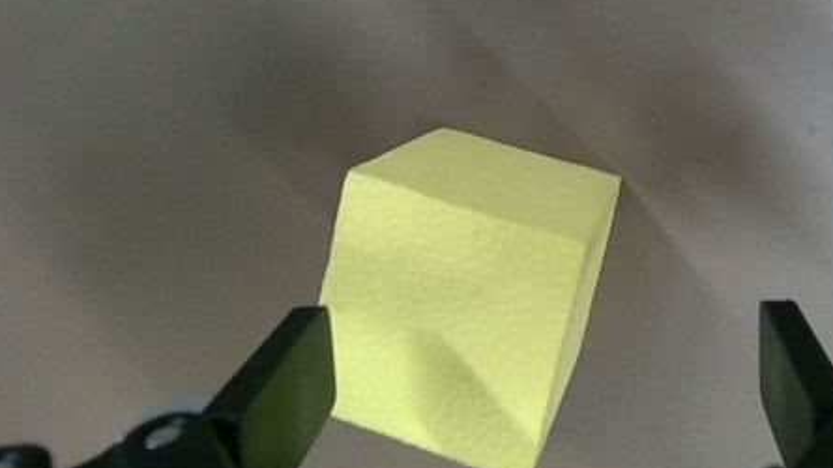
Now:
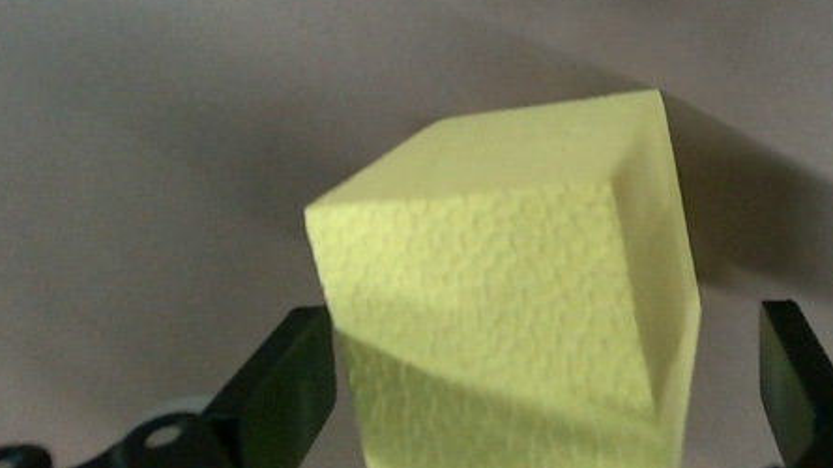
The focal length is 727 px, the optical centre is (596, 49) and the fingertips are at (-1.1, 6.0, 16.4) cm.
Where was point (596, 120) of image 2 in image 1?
[572, 185]
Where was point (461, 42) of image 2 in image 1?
[465, 62]
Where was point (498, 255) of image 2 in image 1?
[481, 263]
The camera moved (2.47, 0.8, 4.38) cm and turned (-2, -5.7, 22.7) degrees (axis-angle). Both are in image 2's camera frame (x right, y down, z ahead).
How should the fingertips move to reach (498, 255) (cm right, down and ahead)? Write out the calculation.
Match in image 1: (481, 263)
Lens distortion: small
With the camera's turn undone = (481, 263) rotated by (2, 5.7, -22.7) degrees = (638, 249)
Shift in x = 638 - 498 = 140 px
Pixels from centre = 638 - 596 = 42 px
Depth = (focal length * move right - pixels from centre * move ahead) / shift = (727 * 2.47 - 42 * 4.38) / 140 = (1795.69 - 183.96) / 140 = 1611.73 / 140 = 11.5 cm
Right of the camera = (x - centre x) * depth / focal length = (498 - 596) * 11.5 / 727 = -1.6 cm
Down from the camera = (y - centre y) * depth / focal length = (255 - 49) * 11.5 / 727 = 3.3 cm
Offset = (right, down, depth) - fingertips = (-1.6, 3.3, 11.5) - (-1.1, 6.0, 16.4) = (-0.5, -2.7, -4.9) cm
Is that point where the fingertips would close? no
